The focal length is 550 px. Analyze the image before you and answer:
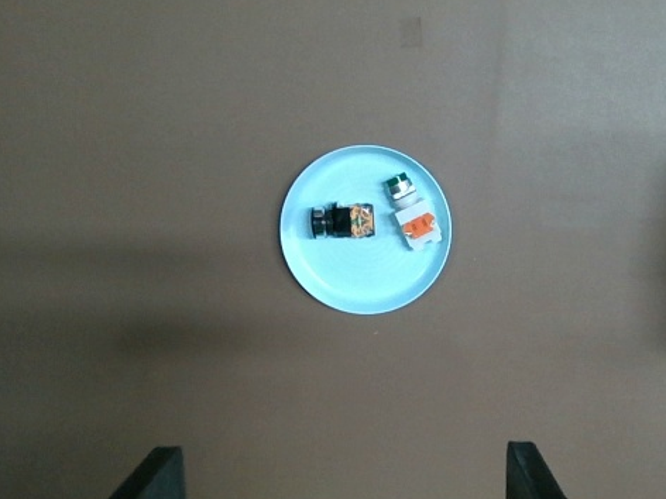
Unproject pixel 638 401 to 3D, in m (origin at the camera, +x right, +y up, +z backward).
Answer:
(0.360, -0.179, -0.610)

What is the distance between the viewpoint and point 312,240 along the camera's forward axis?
1.986ft

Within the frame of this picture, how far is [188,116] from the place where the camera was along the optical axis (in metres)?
0.597

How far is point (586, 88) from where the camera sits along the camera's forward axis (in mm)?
554

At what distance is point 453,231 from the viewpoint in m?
0.594

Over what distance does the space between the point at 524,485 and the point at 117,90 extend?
0.590m

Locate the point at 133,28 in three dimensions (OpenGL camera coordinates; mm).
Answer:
(-206, 229, -585)

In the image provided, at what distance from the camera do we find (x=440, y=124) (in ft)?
1.886

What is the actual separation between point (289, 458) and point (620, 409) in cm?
39.7

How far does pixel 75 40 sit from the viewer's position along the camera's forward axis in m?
0.592

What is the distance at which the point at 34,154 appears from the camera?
61.9cm

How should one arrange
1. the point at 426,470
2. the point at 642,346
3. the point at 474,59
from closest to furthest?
the point at 474,59
the point at 642,346
the point at 426,470

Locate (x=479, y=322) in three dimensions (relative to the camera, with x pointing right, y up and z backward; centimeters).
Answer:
(16.7, -8.3, -61.1)

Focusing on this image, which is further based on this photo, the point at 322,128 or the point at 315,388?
the point at 315,388

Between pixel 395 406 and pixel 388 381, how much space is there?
33 millimetres

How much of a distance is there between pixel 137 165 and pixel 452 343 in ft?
1.312

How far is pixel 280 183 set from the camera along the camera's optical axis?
23.69 inches

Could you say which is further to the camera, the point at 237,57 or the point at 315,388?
the point at 315,388

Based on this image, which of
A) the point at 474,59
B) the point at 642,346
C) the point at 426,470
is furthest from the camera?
the point at 426,470

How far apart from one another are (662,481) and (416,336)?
1.165 feet

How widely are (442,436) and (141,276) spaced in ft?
1.291

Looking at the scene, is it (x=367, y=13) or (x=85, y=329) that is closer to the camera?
(x=367, y=13)

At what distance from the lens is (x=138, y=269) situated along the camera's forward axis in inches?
24.94
